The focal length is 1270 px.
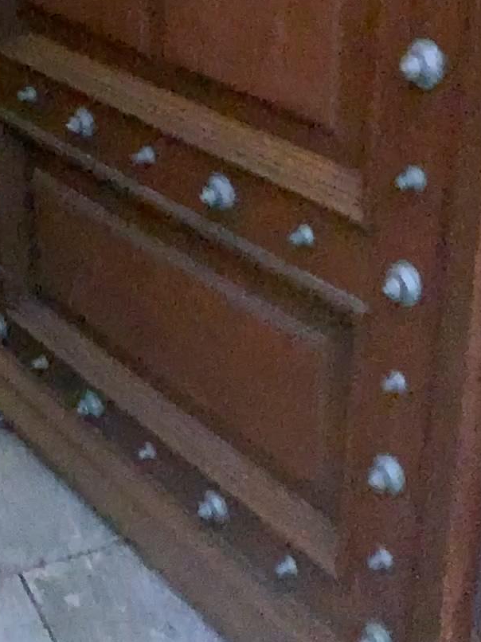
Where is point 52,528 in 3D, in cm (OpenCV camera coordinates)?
(-36, 40, 246)

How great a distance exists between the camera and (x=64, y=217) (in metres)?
2.44

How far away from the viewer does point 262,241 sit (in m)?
1.90

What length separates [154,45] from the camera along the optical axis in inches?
79.1

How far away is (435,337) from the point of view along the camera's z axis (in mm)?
1653

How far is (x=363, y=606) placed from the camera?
6.44 feet

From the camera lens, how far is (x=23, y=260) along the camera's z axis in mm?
2621

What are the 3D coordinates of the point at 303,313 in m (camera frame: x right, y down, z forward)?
(0.09, -0.01, 1.89)

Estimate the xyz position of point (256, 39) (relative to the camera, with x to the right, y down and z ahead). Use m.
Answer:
(0.02, -0.40, 1.79)

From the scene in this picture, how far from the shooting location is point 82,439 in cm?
253

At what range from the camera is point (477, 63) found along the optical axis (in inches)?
56.4

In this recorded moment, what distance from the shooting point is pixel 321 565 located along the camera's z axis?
202cm
